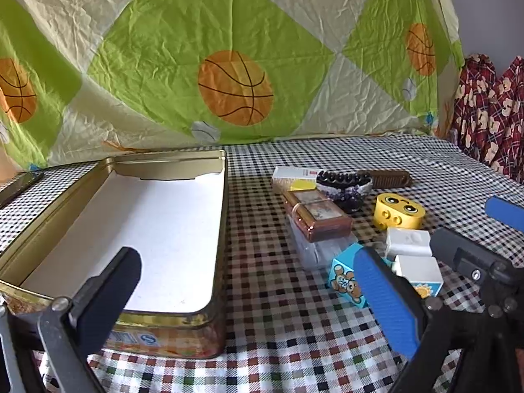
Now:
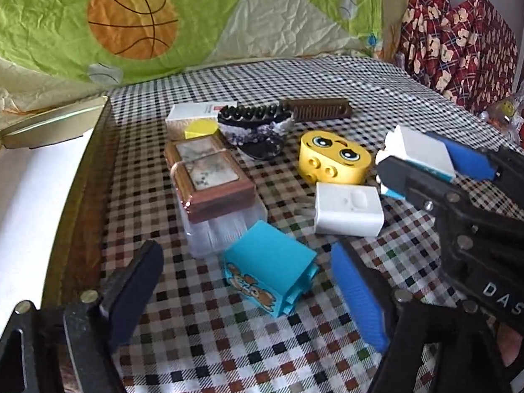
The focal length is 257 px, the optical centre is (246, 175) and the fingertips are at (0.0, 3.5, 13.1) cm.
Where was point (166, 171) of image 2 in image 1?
[274, 214]
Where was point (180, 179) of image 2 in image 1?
[302, 213]
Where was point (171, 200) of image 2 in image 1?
[282, 234]
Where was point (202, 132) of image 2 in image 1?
[305, 188]
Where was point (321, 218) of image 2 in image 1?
[391, 248]
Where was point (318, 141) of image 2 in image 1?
[389, 200]
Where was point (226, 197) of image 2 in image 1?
[334, 226]
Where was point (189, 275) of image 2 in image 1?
[300, 280]
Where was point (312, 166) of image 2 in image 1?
[384, 216]
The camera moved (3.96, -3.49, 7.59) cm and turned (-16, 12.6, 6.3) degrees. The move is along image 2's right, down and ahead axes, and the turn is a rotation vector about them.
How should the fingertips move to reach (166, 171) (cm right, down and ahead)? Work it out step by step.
Match in image 1: (274, 214)
Lens distortion: too large to triangulate
Estimated depth ≈ 22.4 cm
Right of the camera ≈ -7.2 cm
Down from the camera ≈ -0.4 cm
From the fingertips = (right, down, depth) - fingertips = (-7.2, -0.4, 22.4) - (0.0, 3.5, 13.1) = (-7.2, -3.9, 9.3) cm
Would the fingertips close on that exact spot? no
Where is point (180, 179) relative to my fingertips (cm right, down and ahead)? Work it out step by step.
Match in image 1: (302, 213)
Lens distortion: too large to triangulate
Estimated depth ≈ 15.0 cm
Right of the camera = (x - centre x) · depth / focal length = (180 - 246) · 15.0 / 257 = -3.9 cm
Down from the camera = (y - centre y) · depth / focal length = (179 - 175) · 15.0 / 257 = 0.2 cm
From the fingertips = (right, down, depth) - fingertips = (-3.9, 0.2, 15.0) - (0.0, 3.5, 13.1) = (-3.9, -3.3, 1.9) cm
Would the fingertips close on that exact spot? no
